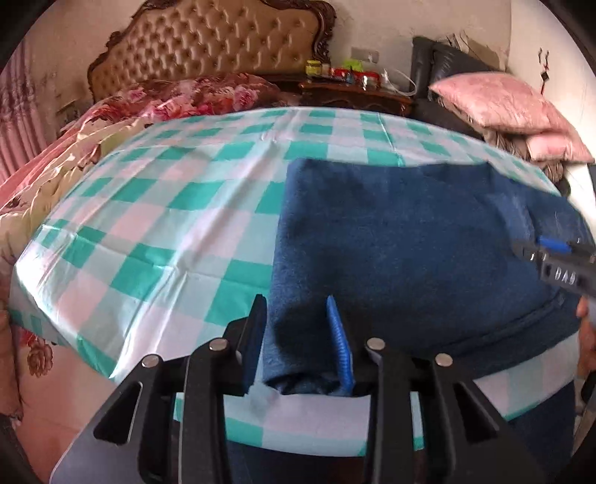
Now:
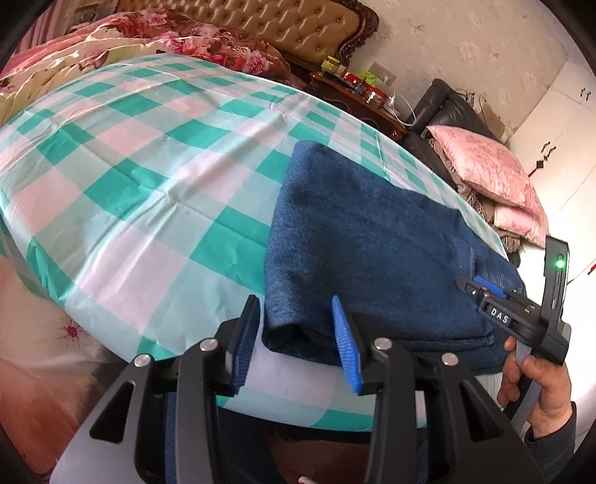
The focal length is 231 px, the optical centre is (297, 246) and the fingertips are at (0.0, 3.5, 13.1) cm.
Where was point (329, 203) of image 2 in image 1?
[329, 220]
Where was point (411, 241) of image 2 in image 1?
[440, 222]
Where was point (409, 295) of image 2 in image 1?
[447, 289]
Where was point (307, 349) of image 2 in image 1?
[325, 384]
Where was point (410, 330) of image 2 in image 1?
[453, 333]
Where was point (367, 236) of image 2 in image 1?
[384, 240]
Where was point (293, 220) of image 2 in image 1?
[289, 259]
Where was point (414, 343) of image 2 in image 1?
[463, 344]
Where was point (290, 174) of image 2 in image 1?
[284, 204]
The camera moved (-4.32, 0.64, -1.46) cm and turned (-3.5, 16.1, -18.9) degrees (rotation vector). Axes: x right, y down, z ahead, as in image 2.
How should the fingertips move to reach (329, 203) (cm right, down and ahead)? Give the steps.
In image 1: (329, 220)
Lens distortion: small
Corrected for the turn = (329, 220) rotated by (3.5, -16.1, 18.9) degrees = (274, 207)
Disparity in x = 274 - 329 = -55 px
Pixels from centre = 274 - 297 = -23 px
Depth = (focal length * move right - pixels from centre * move ahead) / disparity = (231 * (-4.32) - (-23) * (-1.46)) / (-55) = (-997.92 - 33.58) / (-55) = -1031.5 / (-55) = 18.8 cm
Right of the camera = (x - centre x) * depth / focal length = (329 - 297) * 18.8 / 231 = 2.6 cm
Down from the camera = (y - centre y) * depth / focal length = (203 - 246) * 18.8 / 231 = -3.5 cm
Offset = (right, down, depth) - fingertips = (2.6, -3.5, 18.8) - (0.0, 3.5, 13.1) = (2.6, -7.0, 5.7) cm
Between the fingers? no
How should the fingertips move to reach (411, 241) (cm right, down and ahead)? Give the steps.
In image 1: (440, 222)
Lens distortion: too large to triangulate
Depth by eye ≈ 22.4 cm
Right of the camera ≈ 12.2 cm
Down from the camera ≈ -0.5 cm
Offset = (right, down, depth) - fingertips = (12.2, -0.5, 22.4) - (0.0, 3.5, 13.1) = (12.2, -4.0, 9.3) cm
Between the fingers? no
